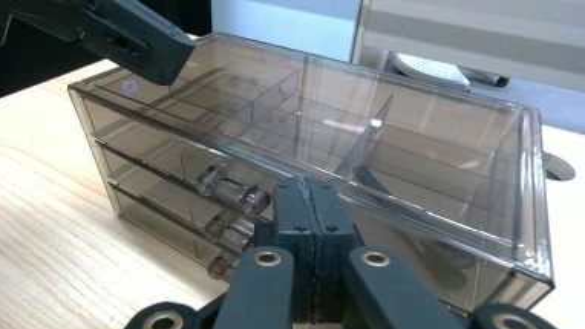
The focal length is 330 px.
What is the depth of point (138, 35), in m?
0.128
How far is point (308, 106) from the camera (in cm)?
25.7
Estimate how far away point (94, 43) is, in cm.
12.4
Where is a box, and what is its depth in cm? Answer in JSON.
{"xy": [268, 114], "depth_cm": 27.8}
